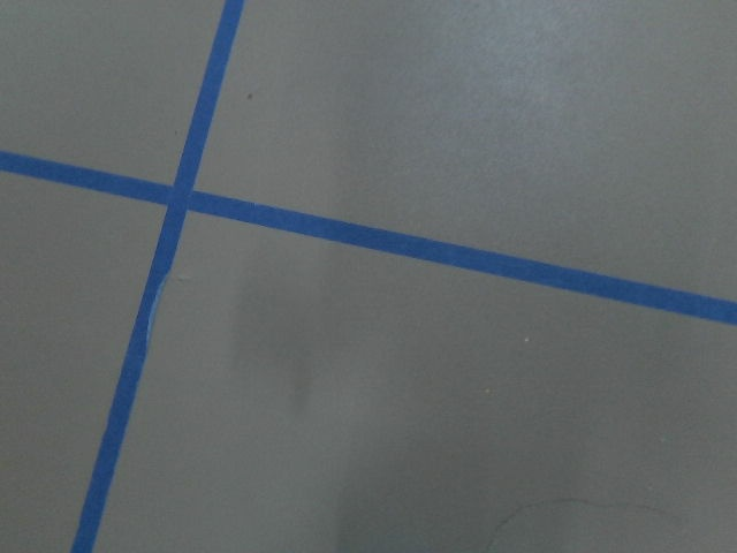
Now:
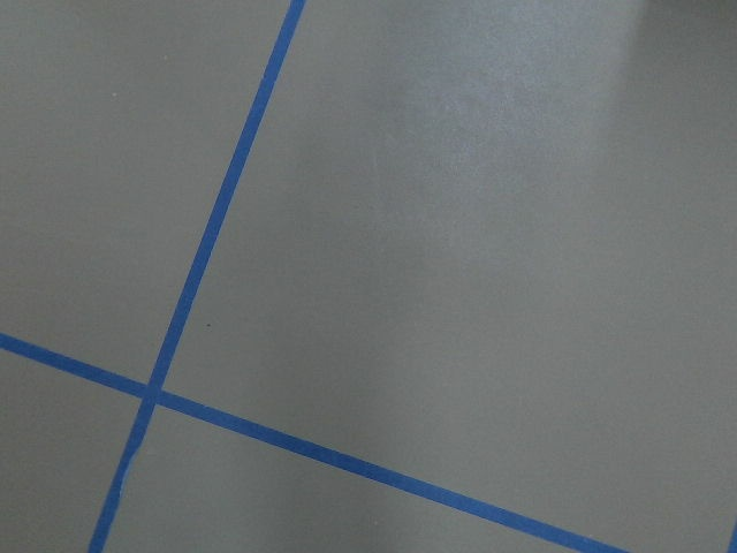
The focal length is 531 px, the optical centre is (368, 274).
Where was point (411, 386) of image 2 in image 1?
[548, 143]
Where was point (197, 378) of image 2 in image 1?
[241, 170]
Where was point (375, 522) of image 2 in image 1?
[521, 341]
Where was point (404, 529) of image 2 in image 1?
[566, 347]
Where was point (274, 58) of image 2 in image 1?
out of view
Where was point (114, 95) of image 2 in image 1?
out of view
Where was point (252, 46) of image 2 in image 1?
out of view
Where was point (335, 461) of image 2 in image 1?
[450, 260]
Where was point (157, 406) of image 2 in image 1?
[188, 215]
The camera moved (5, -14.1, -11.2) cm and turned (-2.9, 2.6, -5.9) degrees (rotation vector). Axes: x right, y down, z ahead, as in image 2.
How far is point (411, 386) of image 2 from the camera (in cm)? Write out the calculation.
Same point in image 1: (548, 143)
Lens distortion: small
Corrected for the turn = (548, 143) rotated by (2.9, -2.6, 5.9) degrees = (537, 134)
Parallax in y = 134 - 386 = -252 px
Pixels from centre = 134 - 274 = -140 px
Depth = (focal length * move down - pixels from centre * move ahead) / parallax = (531 * (-14.1) - (-140) * (-11.2)) / (-252) = (-7487.1 - 1568) / (-252) = -9055.1 / (-252) = 35.9 cm
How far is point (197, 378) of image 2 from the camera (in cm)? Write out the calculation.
Same point in image 1: (241, 170)
Lens distortion: small
Corrected for the turn = (241, 170) rotated by (2.9, -2.6, 5.9) degrees = (227, 126)
Parallax in y = 126 - 378 = -252 px
Pixels from centre = 126 - 274 = -148 px
Depth = (focal length * move down - pixels from centre * move ahead) / parallax = (531 * (-14.1) - (-148) * (-11.2)) / (-252) = (-7487.1 - 1657.6) / (-252) = -9144.7 / (-252) = 36.3 cm
